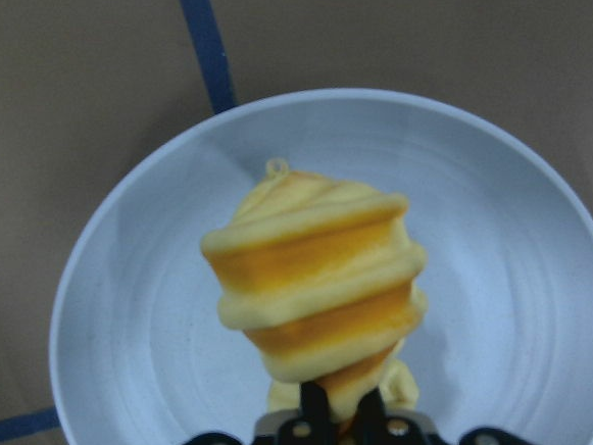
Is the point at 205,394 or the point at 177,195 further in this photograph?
the point at 205,394

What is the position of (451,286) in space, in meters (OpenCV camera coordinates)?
(0.060, 0.025, 0.183)

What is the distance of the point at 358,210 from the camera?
11.9cm

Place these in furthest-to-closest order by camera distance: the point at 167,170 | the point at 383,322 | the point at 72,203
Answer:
the point at 72,203 > the point at 167,170 > the point at 383,322

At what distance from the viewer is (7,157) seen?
0.174 metres

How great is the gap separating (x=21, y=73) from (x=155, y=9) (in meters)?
0.053

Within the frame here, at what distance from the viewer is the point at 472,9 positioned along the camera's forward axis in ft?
0.530

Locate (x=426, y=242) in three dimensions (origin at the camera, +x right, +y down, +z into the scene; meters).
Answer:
(0.049, 0.007, 0.179)

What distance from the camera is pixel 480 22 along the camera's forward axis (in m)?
0.162

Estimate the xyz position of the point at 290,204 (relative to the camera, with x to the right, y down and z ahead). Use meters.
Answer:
(-0.002, -0.005, 0.125)

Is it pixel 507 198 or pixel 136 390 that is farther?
pixel 136 390

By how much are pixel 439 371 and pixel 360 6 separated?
14.2 centimetres

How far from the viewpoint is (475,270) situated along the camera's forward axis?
182 mm

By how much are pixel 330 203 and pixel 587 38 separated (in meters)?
0.118

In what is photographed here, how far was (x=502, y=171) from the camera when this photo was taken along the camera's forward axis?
158 mm

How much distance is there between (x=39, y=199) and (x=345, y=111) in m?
0.118

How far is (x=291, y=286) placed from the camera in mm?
119

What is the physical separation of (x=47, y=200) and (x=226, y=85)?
0.263 feet

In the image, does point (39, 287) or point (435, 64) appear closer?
point (435, 64)

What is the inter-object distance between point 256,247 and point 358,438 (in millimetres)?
56

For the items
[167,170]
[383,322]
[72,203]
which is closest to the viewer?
[383,322]

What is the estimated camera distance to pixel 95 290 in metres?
0.167

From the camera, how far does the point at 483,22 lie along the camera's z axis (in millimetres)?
163
